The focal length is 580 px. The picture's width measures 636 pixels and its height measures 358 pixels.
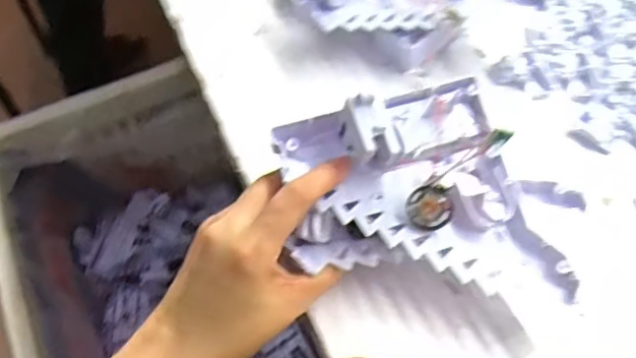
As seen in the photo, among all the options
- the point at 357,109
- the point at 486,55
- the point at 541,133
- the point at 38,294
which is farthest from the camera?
the point at 38,294

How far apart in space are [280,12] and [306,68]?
0.249 ft

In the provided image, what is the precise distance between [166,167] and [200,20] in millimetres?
579

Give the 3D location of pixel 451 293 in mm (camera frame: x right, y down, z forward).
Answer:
(82, 70, 359)

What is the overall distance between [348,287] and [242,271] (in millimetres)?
79

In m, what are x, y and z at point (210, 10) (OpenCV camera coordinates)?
(-0.098, -0.153, 0.532)

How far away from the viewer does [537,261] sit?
32.9cm

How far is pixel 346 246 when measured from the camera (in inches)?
13.85

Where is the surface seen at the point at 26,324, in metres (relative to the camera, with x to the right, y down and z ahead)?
(-0.348, 0.175, 0.699)

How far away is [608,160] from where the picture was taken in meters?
0.420

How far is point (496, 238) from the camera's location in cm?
34.0

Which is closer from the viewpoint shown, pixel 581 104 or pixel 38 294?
pixel 581 104

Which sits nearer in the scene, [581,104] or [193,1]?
[581,104]

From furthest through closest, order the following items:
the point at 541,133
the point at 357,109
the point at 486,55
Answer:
the point at 486,55 > the point at 541,133 > the point at 357,109

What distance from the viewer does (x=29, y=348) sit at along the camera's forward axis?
682 millimetres

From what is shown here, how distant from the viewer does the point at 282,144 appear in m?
0.345

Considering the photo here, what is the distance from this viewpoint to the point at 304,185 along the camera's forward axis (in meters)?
0.324

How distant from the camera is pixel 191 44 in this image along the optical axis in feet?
1.645

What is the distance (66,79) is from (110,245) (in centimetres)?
56.5

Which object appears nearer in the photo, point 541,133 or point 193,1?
point 541,133

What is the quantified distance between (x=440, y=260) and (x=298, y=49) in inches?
9.72

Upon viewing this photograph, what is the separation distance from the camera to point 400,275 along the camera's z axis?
0.368m

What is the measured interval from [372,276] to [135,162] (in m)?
0.744
